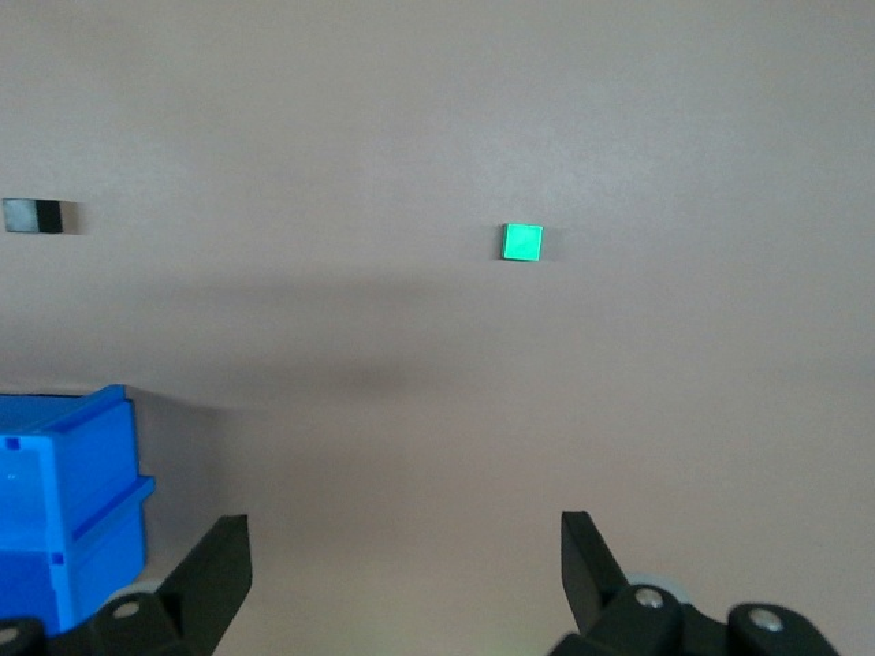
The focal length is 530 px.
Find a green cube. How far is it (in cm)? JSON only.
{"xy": [520, 242], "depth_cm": 54.0}
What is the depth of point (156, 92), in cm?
55.2
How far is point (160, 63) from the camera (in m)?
0.546
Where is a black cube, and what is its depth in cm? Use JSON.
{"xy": [34, 213], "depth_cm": 56.1}
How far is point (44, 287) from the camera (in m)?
0.603
